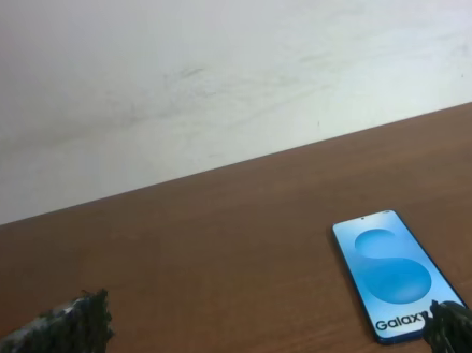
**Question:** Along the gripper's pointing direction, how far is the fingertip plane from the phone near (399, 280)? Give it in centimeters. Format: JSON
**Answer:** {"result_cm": 17.3}

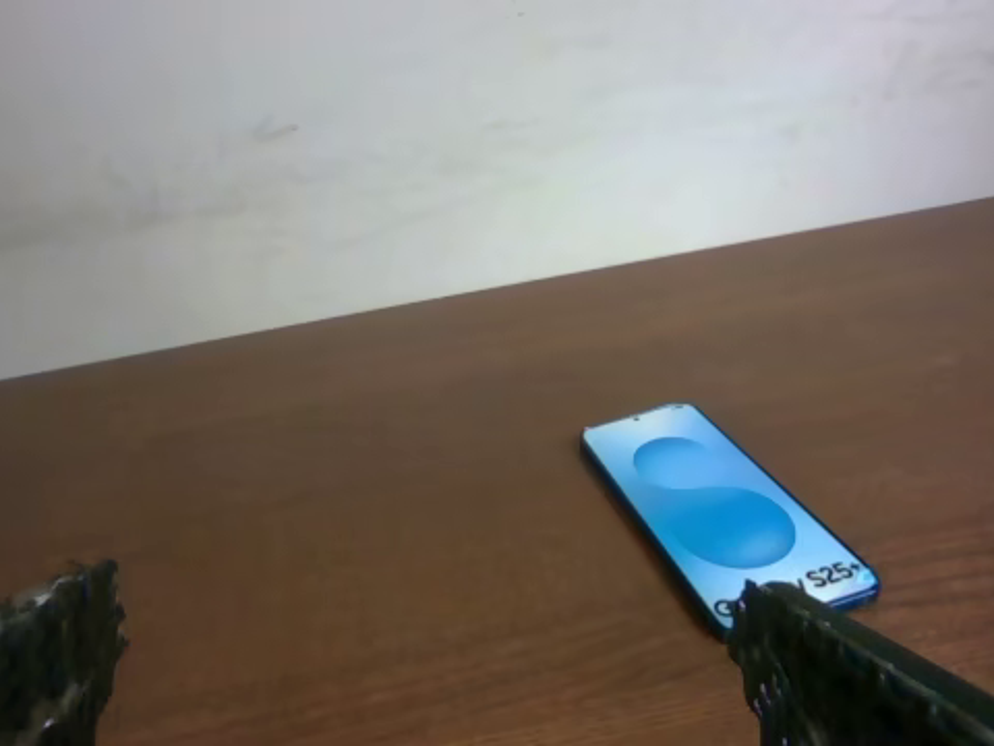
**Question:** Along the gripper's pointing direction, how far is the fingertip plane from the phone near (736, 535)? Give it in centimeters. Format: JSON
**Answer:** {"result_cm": 18.1}

